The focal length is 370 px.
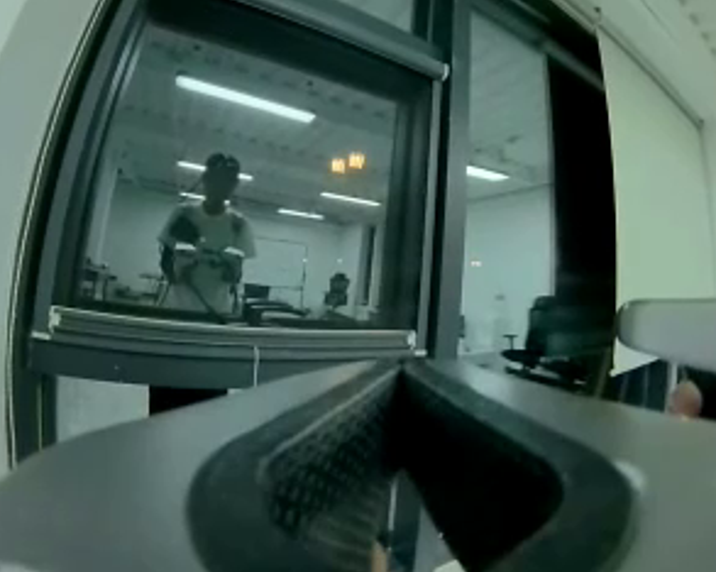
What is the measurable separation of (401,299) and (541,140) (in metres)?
0.995

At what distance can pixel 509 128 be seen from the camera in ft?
4.079

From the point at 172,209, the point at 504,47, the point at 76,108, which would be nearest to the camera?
the point at 76,108

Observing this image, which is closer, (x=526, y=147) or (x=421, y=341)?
(x=421, y=341)

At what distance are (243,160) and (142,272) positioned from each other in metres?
0.304

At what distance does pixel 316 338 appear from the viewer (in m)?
0.746

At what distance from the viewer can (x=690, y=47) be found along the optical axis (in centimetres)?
131.2

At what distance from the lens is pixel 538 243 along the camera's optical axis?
1.336m

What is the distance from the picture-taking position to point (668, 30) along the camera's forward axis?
119.0 centimetres

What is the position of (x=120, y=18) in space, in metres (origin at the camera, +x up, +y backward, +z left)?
(0.462, -0.512, 0.464)

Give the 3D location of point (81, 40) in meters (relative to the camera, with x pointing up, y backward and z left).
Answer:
(0.374, -0.459, 0.483)

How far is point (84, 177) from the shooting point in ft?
1.862

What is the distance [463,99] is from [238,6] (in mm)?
604

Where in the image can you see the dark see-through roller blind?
[272, 177]

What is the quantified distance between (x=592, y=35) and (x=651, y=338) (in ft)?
5.915

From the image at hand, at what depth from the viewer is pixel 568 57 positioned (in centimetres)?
133.6

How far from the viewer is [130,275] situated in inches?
26.52
